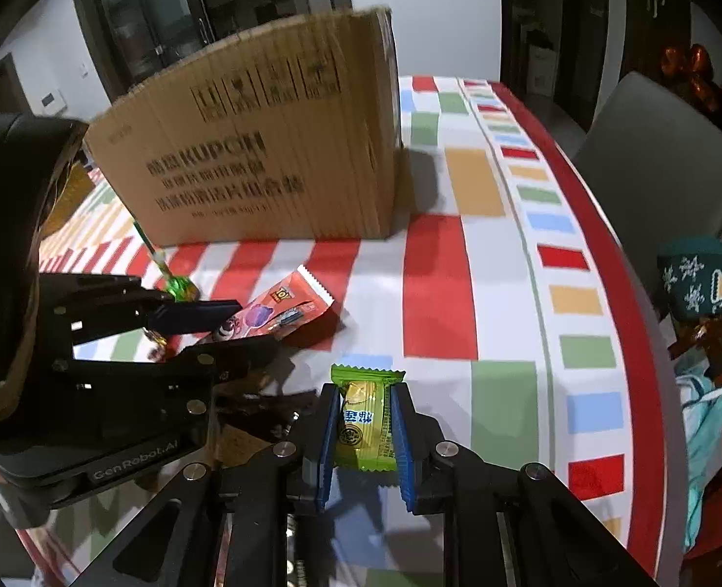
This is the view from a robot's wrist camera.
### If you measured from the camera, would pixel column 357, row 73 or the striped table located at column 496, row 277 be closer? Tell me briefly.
Pixel column 357, row 73, by the look of it.

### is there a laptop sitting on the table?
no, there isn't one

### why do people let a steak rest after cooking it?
resting helps the meat hold onto its juices when you cut it.

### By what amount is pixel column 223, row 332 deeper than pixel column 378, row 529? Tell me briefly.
Depth difference is 1.9 in.

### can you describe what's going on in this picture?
a black gripper with blue-lined fingers is holding a small green and yellow packet over a table with a colorful striped and checked covering. another black gripper on the left is by a reddish-orange packet, and a big brown cardboard box sits behind them. there's a grey chair off to the right.

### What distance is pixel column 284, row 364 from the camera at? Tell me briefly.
I'd say 6.4 in.

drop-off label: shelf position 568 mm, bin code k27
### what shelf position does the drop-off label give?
568 mm

